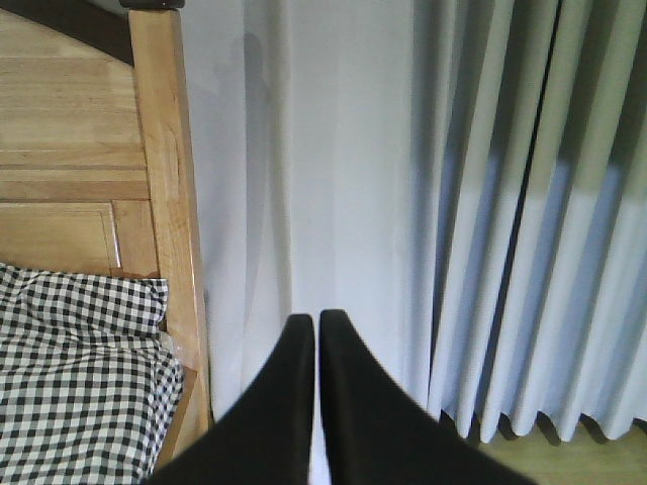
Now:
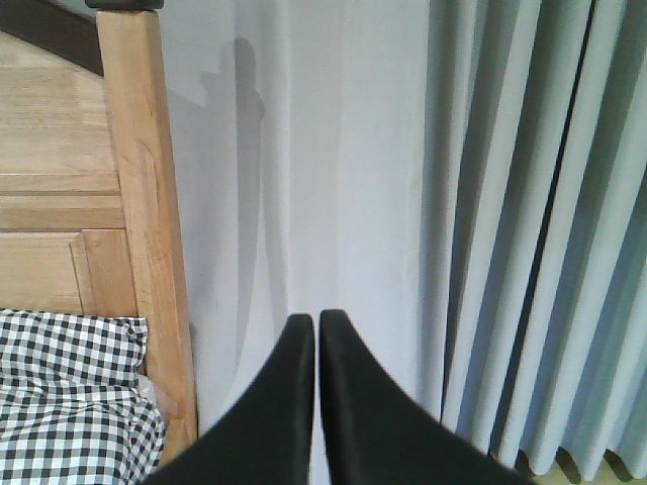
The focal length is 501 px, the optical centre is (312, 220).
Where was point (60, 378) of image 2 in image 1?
[93, 329]
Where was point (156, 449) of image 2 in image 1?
[176, 391]
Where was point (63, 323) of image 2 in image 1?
[94, 283]
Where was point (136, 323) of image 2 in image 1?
[158, 284]
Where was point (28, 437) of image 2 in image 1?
[71, 370]
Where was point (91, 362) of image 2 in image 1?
[119, 316]
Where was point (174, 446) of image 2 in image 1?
[190, 393]
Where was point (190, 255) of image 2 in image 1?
[204, 226]
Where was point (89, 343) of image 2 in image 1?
[117, 299]
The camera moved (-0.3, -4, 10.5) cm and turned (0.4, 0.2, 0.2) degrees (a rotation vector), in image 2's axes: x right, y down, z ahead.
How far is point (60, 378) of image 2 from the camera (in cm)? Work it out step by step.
Match in image 1: (93, 329)
Lens distortion: small
Corrected for the turn = (93, 329) rotated by (-0.4, -0.2, -0.2) degrees = (91, 334)
Shift in y = 334 - 378 = -44 px
Pixels from centre = 334 - 220 = 114 px
Depth = (focal length × move down - pixels from centre × move ahead) / shift = (501 × (-4) - 114 × 10.5) / (-44) = (-2004 - 1197) / (-44) = -3201 / (-44) = 72.8 cm
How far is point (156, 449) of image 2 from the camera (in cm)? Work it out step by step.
Match in image 1: (176, 391)
Lens distortion: small
Corrected for the turn = (176, 391) rotated by (-0.4, -0.2, -0.2) degrees = (174, 396)
Shift in y = 396 - 449 = -53 px
Pixels from centre = 396 - 220 = 176 px
Depth = (focal length × move down - pixels from centre × move ahead) / shift = (501 × (-4) - 176 × 10.5) / (-53) = (-2004 - 1848) / (-53) = -3852 / (-53) = 72.7 cm
